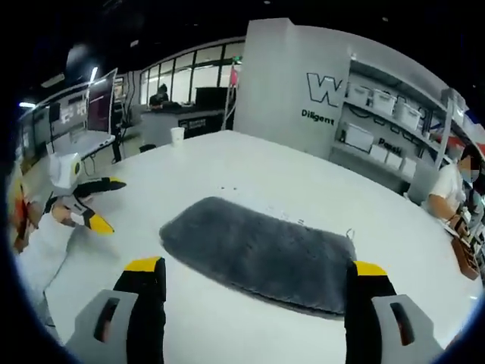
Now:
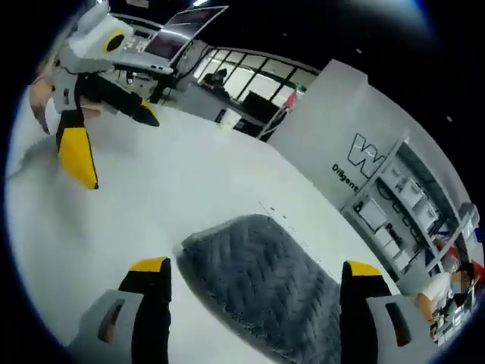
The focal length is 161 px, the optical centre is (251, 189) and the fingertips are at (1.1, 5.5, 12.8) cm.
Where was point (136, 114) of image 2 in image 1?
[110, 189]
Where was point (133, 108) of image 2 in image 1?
[107, 187]
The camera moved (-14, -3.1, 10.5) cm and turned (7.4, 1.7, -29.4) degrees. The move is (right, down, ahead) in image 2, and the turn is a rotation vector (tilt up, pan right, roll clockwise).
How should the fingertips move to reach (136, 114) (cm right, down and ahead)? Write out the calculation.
Same point in image 1: (110, 189)
Lens distortion: too large to triangulate
Estimated depth ~ 16.2 cm
Right of the camera ~ -15.8 cm
Down from the camera ~ -10.3 cm
Offset = (right, down, depth) - fingertips = (-15.8, -10.3, 16.2) - (1.1, 5.5, 12.8) = (-16.9, -15.8, 3.4) cm
Is that point where the fingertips would close? no
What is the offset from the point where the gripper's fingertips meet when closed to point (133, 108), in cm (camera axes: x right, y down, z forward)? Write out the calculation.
Same point in image 1: (107, 187)
Lens distortion: too large to triangulate
Estimated depth ~ 15.3 cm
Right of the camera ~ -16.0 cm
Down from the camera ~ -11.1 cm
Offset = (right, down, depth) - fingertips = (-16.0, -11.1, 15.3) - (1.1, 5.5, 12.8) = (-17.1, -16.6, 2.5) cm
Is that point where the fingertips would close? no
